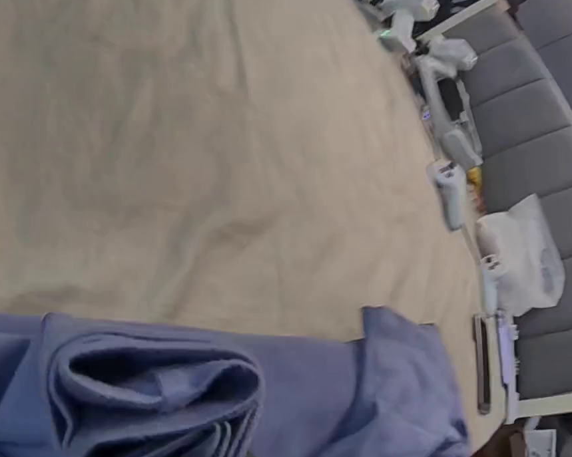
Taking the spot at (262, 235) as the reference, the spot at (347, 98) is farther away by two hundred twenty-four millimetres.
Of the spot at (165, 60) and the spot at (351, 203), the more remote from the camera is the spot at (351, 203).
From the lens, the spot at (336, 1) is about seven hundred two millimetres away.
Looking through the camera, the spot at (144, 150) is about one hundred ninety-six millimetres away.
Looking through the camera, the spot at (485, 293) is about six hundred eighty-nine millimetres away.
